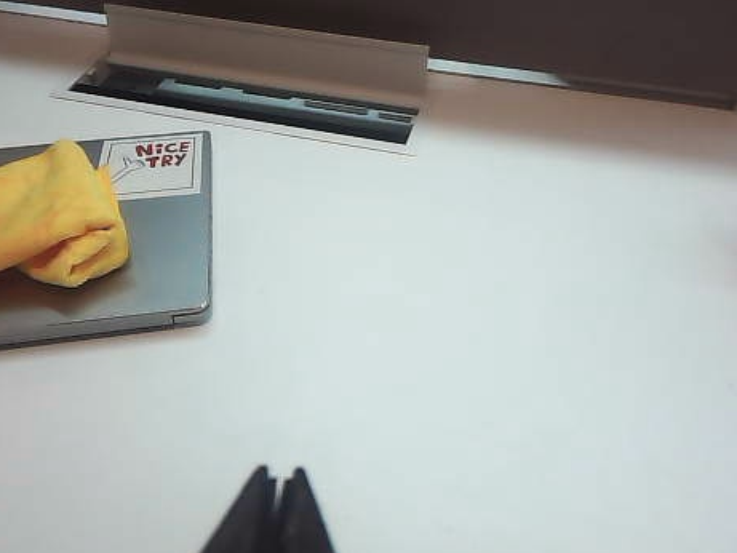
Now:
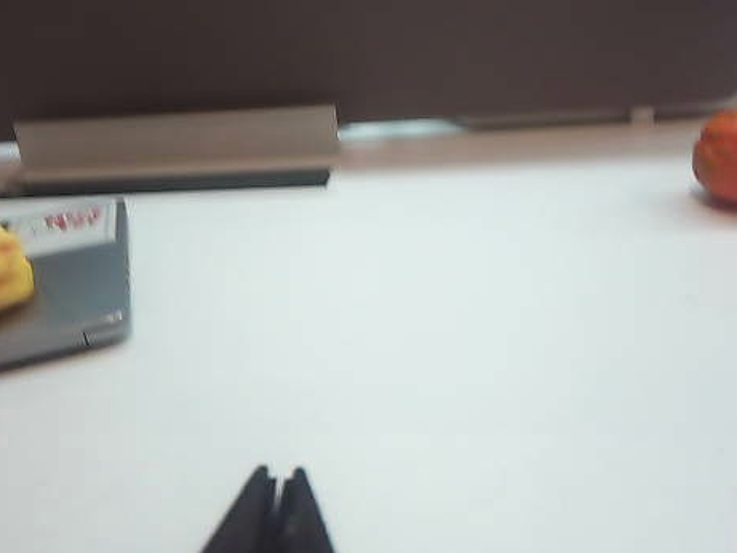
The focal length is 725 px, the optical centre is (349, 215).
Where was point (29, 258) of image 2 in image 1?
[121, 205]
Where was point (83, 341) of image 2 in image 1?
[170, 323]
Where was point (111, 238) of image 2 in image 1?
[196, 188]
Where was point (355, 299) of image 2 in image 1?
[418, 314]
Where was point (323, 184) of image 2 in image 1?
[405, 140]
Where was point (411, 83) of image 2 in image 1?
[514, 34]
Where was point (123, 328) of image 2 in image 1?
[205, 312]
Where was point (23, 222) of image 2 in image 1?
[114, 148]
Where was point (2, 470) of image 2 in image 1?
[102, 456]
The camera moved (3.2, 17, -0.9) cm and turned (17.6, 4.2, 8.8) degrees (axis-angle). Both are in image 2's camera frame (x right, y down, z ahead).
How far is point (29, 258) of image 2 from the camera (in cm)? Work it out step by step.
Match in image 1: (121, 205)
Lens distortion: small
Without the rotation = (121, 205) rotated by (-17.6, -4.2, -8.8) degrees = (66, 479)
Shift in y = 479 - 258 = 221 px
Pixels from centre = 479 - 215 = 264 px
Depth = (focal length * move down - pixels from centre * move ahead) / shift = (725 * 17 - 264 * (-0.9)) / 221 = (12325 - (-237.6)) / 221 = 12562.6 / 221 = 56.8 cm
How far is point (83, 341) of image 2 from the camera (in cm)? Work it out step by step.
Match in image 1: (170, 323)
Lens distortion: small
Without the rotation = (170, 323) rotated by (-17.6, -4.2, -8.8) degrees = (129, 610)
Shift in y = 610 - 341 = 269 px
Pixels from centre = 610 - 215 = 395 px
Depth = (focal length * move down - pixels from centre * move ahead) / shift = (725 * 17 - 395 * (-0.9)) / 269 = (12325 - (-355.5)) / 269 = 12680.5 / 269 = 47.1 cm
